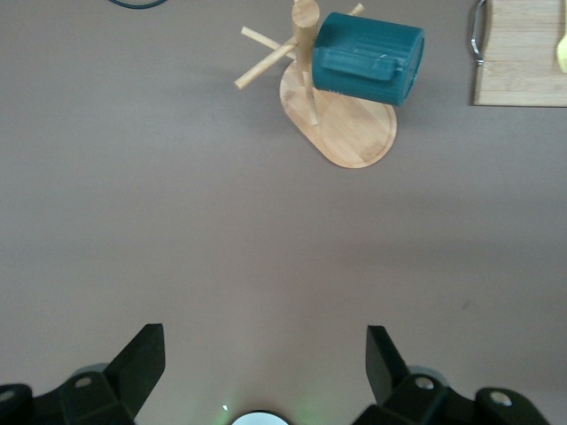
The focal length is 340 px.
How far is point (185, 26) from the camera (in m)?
0.574
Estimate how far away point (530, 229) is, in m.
0.607
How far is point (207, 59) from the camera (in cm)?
58.1
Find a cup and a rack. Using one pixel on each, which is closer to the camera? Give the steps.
Cup: pixel (368, 57), depth ≈ 32.5 cm
Rack: pixel (349, 133), depth ≈ 58.1 cm
Compare the depths: 32.5 < 58.1
Closer: cup
